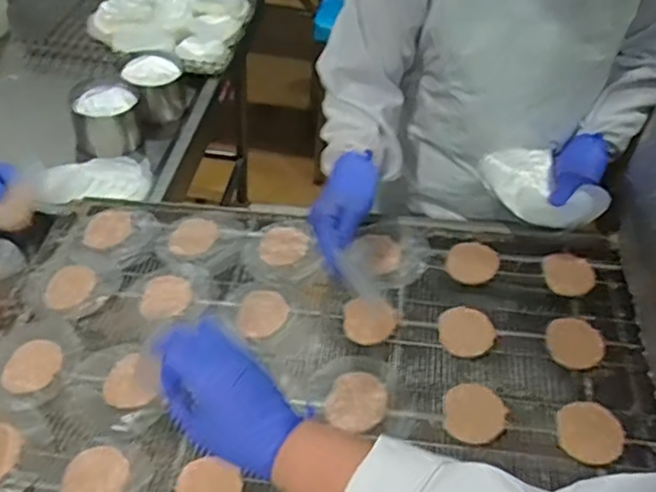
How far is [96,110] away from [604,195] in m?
0.986

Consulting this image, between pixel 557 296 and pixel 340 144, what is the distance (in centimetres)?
34.4

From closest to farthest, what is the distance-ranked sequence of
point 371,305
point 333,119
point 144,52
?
point 371,305 → point 333,119 → point 144,52

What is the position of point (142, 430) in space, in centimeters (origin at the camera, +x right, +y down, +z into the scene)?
(-19.6, 19.6, 68.7)

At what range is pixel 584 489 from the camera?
1.128 ft

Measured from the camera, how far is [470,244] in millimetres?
882

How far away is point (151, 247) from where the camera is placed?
89.9 cm

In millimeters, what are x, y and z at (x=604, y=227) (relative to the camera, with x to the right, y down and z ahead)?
(410, -28, 963)

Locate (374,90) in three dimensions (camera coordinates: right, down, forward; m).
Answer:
(0.064, -0.213, 0.896)

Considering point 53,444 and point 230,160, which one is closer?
point 53,444

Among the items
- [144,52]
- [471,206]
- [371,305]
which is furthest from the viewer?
[144,52]

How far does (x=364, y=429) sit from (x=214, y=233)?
364 mm

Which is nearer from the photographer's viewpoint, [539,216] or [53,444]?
[53,444]

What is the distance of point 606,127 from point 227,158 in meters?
1.666

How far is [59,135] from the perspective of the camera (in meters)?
1.601

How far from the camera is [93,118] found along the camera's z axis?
133.3 cm

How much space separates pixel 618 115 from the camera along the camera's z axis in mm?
916

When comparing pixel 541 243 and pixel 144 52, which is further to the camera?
pixel 144 52

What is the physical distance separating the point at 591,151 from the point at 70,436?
76.2cm

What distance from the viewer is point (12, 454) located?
68.1 cm

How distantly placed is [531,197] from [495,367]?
0.809 ft

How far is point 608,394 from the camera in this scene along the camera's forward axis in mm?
737

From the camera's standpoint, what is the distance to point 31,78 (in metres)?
1.549
